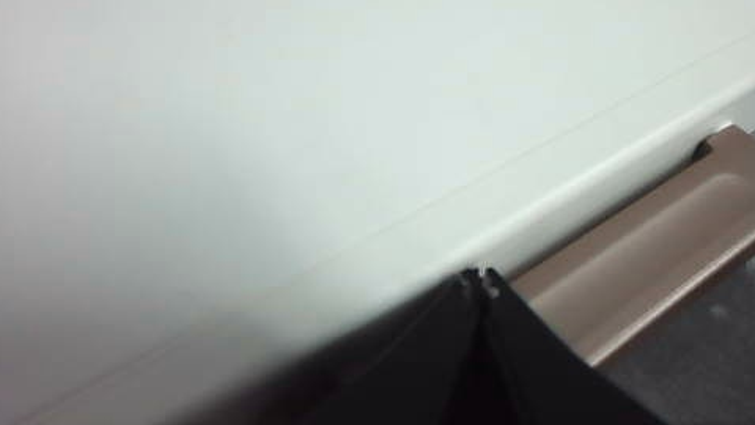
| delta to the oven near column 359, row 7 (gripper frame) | 1.3 in left / 1.6 in up / 3.3 in forward. |
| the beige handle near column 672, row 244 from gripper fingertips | 2.3 in. |
